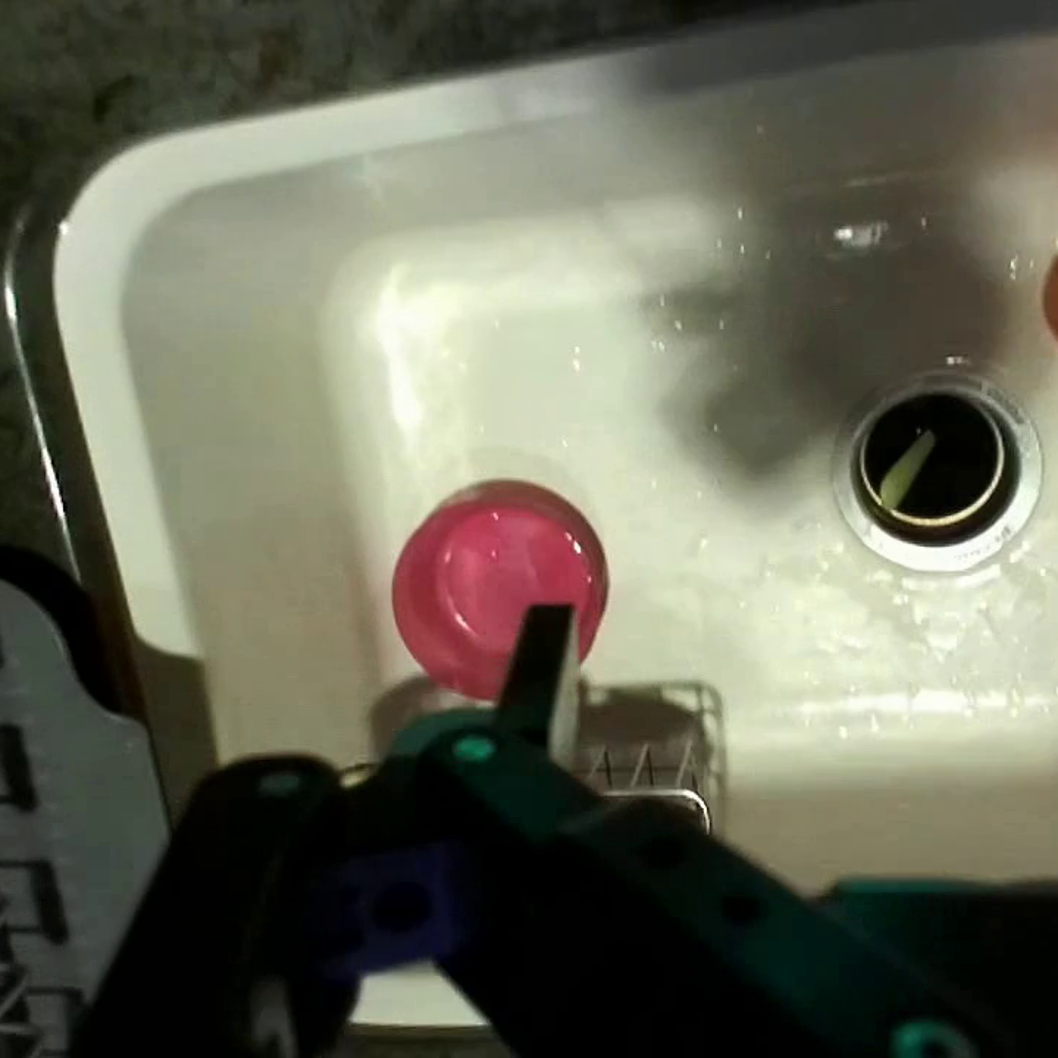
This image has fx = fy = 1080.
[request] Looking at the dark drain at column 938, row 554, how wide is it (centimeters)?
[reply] Probably around 10.7 cm.
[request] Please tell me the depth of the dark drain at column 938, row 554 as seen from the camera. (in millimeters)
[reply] I'd say 612 mm.
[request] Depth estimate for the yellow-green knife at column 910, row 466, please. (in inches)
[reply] Around 23.9 in.
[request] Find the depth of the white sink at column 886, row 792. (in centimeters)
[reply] That's 62.6 cm.
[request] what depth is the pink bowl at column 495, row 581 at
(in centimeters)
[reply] It's roughly 64.6 cm from the lens.
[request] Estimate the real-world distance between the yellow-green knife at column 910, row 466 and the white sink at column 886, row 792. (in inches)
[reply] roughly 7.5 in
